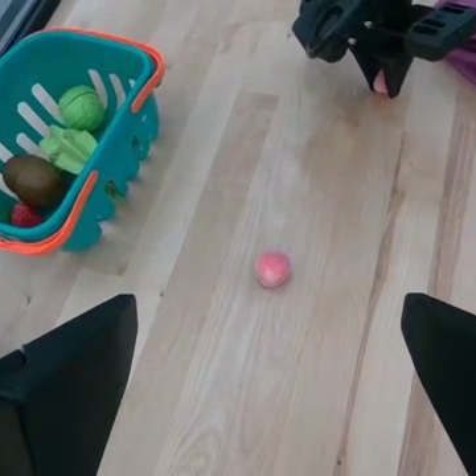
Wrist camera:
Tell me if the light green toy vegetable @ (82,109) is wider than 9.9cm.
no
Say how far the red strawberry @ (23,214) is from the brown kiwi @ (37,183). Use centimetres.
3.8cm
